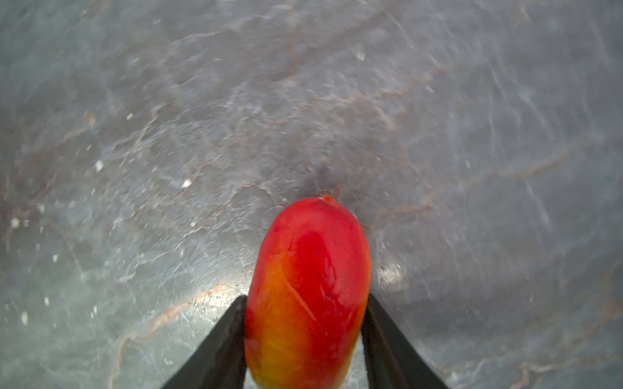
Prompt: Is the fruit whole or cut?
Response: Whole

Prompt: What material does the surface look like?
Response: Stone

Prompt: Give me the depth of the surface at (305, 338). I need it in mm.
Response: 69 millimeters

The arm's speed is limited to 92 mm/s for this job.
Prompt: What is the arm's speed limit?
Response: The arm's speed limit is 92 mm/s.

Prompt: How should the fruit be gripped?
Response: Gently, around its sides

